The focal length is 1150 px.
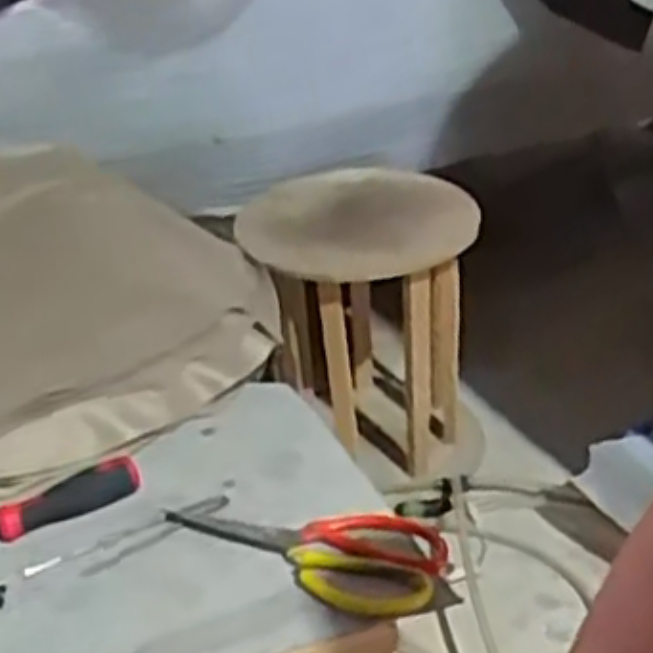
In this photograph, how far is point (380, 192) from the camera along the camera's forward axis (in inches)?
59.26

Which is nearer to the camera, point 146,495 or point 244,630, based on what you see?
point 244,630

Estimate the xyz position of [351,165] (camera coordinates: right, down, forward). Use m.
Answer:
(0.035, -0.226, 1.612)

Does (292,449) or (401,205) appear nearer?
(292,449)

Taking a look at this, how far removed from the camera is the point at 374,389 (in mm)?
1716

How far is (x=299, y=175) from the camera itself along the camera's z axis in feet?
5.224

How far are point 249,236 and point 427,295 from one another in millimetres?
231

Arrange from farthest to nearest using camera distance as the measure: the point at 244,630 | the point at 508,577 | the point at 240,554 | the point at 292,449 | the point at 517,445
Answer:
the point at 517,445, the point at 508,577, the point at 292,449, the point at 240,554, the point at 244,630

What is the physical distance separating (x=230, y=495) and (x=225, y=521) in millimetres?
32

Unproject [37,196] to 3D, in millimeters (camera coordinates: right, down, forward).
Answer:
(-301, -136, 1210)

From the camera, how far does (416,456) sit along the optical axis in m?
1.552

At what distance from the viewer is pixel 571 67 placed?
1.640m

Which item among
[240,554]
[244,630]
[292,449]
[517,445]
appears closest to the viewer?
[244,630]

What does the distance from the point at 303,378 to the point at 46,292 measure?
462 millimetres

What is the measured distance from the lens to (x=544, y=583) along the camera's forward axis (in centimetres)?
139.0

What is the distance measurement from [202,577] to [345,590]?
0.101 metres

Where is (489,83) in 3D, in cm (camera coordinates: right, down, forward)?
(22.8, -34.0, 159.6)

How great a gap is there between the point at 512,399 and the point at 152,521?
133.0cm

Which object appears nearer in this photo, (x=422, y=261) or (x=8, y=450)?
(x=8, y=450)

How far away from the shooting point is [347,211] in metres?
1.465

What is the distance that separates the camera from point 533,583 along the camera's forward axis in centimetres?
138.9

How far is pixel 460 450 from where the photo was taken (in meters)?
1.564

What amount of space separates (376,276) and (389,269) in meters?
0.019
